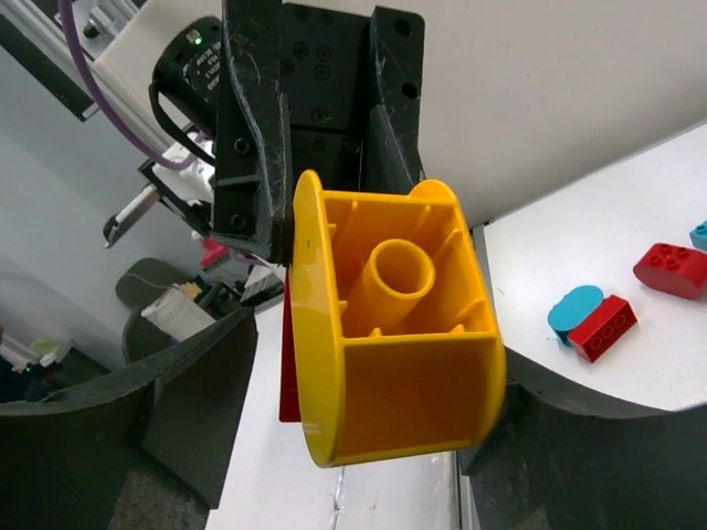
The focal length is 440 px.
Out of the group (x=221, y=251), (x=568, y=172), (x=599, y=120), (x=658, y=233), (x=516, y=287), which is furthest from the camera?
(x=221, y=251)

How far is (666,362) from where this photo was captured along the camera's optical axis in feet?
1.252

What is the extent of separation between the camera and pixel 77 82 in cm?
64.9

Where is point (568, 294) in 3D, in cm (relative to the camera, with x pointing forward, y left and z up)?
(46.1, -21.9, -3.5)

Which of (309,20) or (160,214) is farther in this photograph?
(160,214)

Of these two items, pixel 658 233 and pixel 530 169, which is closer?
pixel 658 233

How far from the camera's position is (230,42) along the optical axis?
0.155 m

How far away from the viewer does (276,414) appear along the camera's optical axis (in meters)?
0.691

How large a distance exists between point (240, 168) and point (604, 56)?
23.84 inches

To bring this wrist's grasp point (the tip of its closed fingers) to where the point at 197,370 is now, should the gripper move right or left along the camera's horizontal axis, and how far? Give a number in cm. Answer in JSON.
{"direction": "left", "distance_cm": 3.1}

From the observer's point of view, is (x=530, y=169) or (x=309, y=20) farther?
(x=530, y=169)

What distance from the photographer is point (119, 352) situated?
2.570 meters

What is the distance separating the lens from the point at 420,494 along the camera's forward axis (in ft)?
1.419

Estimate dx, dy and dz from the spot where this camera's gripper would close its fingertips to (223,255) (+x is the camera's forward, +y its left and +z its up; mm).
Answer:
(1284, 456, 40)

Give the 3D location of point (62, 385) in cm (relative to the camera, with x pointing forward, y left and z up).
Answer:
(225.8, 158.6, -65.4)

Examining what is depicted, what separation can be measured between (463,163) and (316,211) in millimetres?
657

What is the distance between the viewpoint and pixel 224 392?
11.5cm

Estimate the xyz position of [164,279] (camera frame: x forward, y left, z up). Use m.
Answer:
(2.715, 1.253, -0.114)

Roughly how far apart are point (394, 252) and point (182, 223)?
8.951 ft

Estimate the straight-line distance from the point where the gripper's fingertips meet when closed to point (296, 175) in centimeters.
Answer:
6.9

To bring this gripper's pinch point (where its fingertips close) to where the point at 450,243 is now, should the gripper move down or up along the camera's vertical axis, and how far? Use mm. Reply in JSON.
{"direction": "up", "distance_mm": 23}

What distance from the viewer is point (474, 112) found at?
2.134 feet

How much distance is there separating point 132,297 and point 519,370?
2869 millimetres

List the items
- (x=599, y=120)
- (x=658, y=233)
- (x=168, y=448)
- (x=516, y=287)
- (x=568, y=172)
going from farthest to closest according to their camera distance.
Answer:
(x=568, y=172) > (x=599, y=120) > (x=516, y=287) > (x=658, y=233) > (x=168, y=448)

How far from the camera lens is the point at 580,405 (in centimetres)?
6.9

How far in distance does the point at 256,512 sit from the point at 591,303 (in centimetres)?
48.8

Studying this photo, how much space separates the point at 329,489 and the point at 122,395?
0.511m
